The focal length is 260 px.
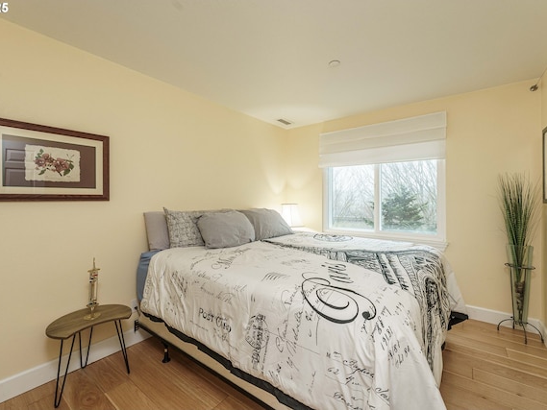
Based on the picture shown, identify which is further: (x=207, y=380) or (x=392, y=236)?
(x=392, y=236)

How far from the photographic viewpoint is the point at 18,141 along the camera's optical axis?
168 cm

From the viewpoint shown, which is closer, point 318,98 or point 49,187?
point 49,187

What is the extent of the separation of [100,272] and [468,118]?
151 inches

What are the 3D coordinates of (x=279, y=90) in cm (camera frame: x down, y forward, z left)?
(-120, 268, -6)

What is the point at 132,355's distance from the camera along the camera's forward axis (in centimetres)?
207

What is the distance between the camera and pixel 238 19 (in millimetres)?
1635

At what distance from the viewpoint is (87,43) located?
188 centimetres

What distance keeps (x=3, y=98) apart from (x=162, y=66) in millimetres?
1092

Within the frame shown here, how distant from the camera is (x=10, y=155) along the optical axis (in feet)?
5.39

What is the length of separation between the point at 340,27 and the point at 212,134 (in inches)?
70.1

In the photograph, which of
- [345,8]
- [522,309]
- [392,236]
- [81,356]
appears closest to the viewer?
[345,8]

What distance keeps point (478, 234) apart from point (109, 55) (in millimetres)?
3847

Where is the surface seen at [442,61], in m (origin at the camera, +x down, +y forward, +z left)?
(-1.19, 2.13, -1.40)

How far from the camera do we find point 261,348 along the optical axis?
128 centimetres

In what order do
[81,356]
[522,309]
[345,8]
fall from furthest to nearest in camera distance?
[522,309] > [81,356] > [345,8]

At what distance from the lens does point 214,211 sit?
275cm

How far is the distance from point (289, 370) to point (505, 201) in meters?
2.59

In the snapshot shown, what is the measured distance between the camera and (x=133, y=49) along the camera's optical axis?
1.95 meters

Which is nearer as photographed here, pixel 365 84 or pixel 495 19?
pixel 495 19

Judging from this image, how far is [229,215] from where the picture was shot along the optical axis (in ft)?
8.35

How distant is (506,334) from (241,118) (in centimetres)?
363

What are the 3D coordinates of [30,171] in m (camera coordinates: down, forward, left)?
(-0.23, 1.73, 1.65)
